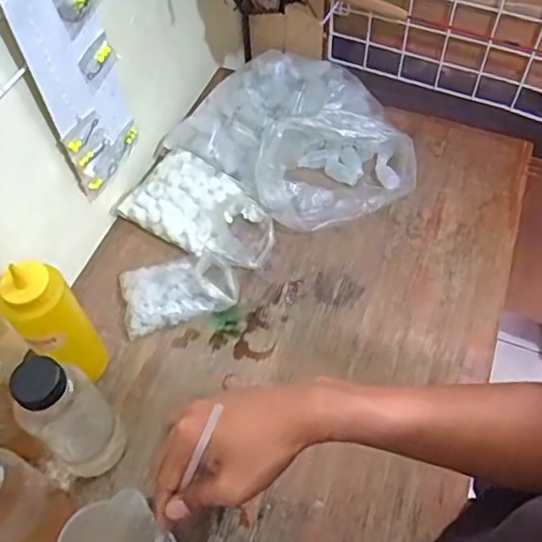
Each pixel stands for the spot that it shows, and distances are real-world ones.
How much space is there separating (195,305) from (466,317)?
12.40 inches

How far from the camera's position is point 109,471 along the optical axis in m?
0.65

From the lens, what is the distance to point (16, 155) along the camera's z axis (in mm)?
606

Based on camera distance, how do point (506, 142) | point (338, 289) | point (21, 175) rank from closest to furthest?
point (21, 175)
point (338, 289)
point (506, 142)

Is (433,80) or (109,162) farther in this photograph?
(433,80)

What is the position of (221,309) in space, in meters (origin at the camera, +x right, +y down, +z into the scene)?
(-0.057, 0.041, 0.716)

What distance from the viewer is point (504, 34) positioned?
0.76m

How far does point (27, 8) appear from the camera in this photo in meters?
0.49

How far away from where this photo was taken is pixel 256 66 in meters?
0.84

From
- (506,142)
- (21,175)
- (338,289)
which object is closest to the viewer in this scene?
(21,175)

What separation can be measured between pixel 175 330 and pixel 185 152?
237 millimetres

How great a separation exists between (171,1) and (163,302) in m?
0.38

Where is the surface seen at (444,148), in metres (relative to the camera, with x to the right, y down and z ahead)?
(0.247, -0.178, 0.840)

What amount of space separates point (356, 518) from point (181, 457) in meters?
0.26

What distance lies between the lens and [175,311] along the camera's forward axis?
0.71 metres

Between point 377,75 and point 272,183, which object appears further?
point 377,75

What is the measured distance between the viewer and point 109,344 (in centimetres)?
71.0

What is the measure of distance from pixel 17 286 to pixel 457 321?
1.545 ft

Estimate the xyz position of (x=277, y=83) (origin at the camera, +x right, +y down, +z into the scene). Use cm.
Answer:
(0.9, -27.4, 85.0)

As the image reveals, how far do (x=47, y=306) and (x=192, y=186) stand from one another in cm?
27.2

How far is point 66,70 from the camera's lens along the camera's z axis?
56.3 centimetres

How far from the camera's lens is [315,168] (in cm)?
82.3

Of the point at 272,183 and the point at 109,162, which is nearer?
the point at 109,162
